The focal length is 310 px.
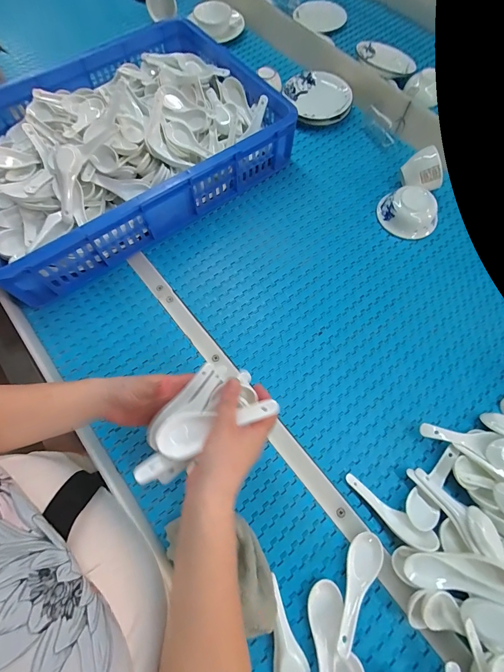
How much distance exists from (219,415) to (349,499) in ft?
0.800

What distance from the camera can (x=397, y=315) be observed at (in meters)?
0.526

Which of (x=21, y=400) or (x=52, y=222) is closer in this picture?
(x=21, y=400)

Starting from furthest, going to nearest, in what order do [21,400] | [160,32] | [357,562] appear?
[160,32]
[357,562]
[21,400]

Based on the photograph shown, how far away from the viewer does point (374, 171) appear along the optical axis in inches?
25.48

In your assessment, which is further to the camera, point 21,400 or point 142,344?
point 142,344

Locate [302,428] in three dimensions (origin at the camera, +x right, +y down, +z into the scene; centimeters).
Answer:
(7.5, 13.7, 46.0)

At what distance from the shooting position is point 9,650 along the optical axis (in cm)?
15.6

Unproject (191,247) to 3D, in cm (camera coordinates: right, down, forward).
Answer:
(-11.2, -16.5, 57.7)

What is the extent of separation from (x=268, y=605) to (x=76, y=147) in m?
0.718

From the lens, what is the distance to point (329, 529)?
16.20 inches

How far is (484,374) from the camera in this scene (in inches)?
19.25

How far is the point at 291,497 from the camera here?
426 mm

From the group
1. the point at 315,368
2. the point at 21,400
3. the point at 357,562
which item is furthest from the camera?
the point at 315,368

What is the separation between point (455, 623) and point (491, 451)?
209 mm

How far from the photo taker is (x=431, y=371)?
49.1cm

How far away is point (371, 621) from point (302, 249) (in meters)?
0.546

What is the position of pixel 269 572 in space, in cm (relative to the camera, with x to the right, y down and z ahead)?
(2.2, 29.2, 38.5)

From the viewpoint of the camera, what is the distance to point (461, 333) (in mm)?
515

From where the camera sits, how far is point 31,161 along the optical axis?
0.538 meters

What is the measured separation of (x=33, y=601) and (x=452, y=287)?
0.646 m

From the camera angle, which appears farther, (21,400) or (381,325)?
(381,325)

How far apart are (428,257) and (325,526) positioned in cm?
48.1
